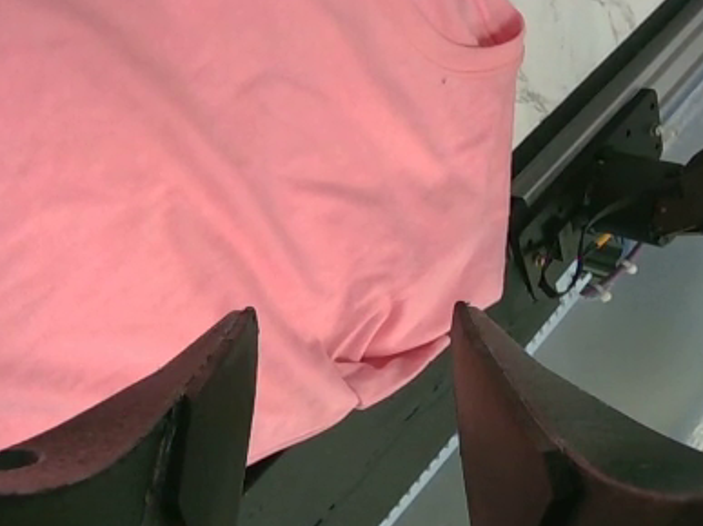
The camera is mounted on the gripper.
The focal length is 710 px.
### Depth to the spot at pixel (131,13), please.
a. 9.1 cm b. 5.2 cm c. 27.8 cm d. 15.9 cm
c

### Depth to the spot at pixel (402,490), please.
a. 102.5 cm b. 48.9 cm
b

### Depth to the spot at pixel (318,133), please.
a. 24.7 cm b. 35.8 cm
b

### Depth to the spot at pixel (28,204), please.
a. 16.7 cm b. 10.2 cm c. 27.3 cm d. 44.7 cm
c

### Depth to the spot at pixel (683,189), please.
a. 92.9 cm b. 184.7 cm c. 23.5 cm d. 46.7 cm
d

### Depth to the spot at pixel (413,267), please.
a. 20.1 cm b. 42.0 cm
b

